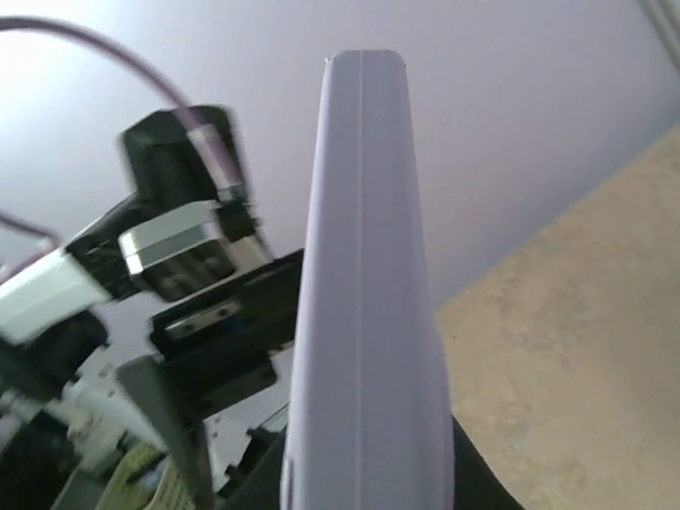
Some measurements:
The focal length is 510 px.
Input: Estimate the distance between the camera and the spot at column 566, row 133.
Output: 75.6 cm
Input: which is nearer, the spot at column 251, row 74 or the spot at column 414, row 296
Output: the spot at column 414, row 296
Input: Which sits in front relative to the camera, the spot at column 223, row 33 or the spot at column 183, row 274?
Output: the spot at column 183, row 274
